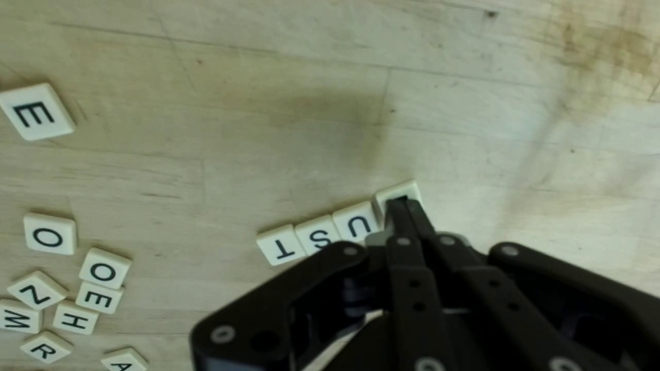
Depth comparison of the point at <459, 38> and the block at <394, 191>: the farther is the block at <394, 191>.
Taking depth into account, the point at <131, 300> and the block at <394, 191> are 15 cm apart.
The point at <131, 300> is farther from the camera than the point at <26, 68> by 6 cm.
From where the picture was taken, the point at <51, 213> is about 16 cm away.
